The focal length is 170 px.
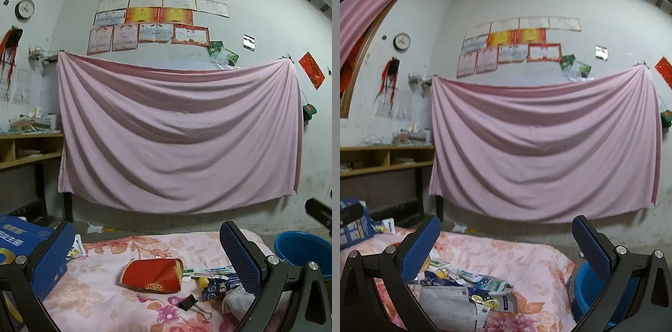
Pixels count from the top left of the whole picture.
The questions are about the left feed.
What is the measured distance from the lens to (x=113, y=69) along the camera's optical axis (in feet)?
3.291

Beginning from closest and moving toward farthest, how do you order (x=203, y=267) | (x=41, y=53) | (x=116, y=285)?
(x=116, y=285)
(x=203, y=267)
(x=41, y=53)

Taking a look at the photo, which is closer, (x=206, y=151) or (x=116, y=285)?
(x=116, y=285)

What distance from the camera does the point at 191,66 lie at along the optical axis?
1072 millimetres

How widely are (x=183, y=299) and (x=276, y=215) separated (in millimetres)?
1426

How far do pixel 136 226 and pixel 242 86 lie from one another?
4.237 feet

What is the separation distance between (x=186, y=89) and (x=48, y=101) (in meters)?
1.057

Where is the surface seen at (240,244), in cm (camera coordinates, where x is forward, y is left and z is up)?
(8.0, -4.1, -4.1)

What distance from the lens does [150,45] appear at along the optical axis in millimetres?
1045

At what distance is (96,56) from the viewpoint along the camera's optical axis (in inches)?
41.18

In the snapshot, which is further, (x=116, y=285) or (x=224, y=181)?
(x=224, y=181)

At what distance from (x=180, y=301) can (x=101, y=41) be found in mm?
1533

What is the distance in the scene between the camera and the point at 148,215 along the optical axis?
48.07 inches

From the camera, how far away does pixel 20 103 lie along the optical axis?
855 millimetres

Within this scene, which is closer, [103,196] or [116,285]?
[116,285]

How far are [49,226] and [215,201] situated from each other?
4.157ft

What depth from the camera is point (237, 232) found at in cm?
9.0

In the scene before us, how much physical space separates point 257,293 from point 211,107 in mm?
1144

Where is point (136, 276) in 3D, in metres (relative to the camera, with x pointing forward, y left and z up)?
(0.197, 0.036, -0.150)

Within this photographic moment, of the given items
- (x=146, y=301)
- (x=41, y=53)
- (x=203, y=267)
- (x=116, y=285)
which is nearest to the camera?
(x=146, y=301)

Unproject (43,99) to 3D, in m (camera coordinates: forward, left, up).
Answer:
(1.064, 0.968, 0.562)

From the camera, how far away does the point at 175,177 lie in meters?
1.105

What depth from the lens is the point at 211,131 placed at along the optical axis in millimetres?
1088
